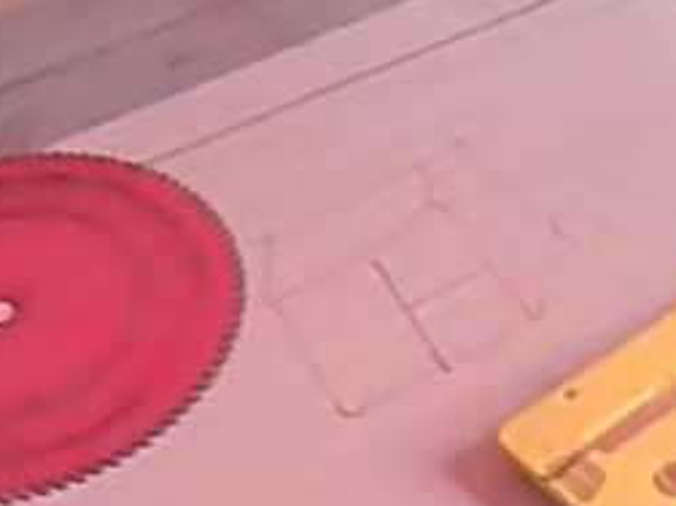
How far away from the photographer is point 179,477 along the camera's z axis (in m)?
0.728

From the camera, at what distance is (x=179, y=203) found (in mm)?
864

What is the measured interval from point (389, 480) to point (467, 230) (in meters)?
0.167

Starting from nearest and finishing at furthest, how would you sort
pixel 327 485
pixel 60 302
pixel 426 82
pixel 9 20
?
pixel 327 485 < pixel 60 302 < pixel 426 82 < pixel 9 20

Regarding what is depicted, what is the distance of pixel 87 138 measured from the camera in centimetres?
91.9

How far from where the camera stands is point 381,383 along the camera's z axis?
764 mm

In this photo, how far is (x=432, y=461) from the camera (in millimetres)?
728

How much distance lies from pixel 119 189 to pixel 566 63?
0.867 feet

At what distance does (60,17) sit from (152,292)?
27.5 centimetres

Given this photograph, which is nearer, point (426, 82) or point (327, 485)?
point (327, 485)

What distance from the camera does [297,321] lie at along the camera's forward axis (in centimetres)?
79.5

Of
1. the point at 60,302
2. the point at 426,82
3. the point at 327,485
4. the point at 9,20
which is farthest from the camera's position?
the point at 9,20

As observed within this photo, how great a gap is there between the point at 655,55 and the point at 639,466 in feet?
1.017

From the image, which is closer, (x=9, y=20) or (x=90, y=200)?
(x=90, y=200)

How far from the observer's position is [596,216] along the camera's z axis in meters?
0.831

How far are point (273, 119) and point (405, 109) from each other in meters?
0.075

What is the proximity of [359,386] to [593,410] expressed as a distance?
0.114m

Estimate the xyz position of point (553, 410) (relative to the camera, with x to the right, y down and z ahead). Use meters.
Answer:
(0.096, 0.070, 0.720)

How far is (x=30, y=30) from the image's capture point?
1.014m

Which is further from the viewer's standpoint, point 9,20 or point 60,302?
point 9,20

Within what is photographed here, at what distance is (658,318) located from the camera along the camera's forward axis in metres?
0.771

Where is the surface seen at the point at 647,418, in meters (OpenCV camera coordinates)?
(0.136, 0.073, 0.713)

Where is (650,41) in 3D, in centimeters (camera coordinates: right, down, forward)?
(17.8, -12.1, 93.5)
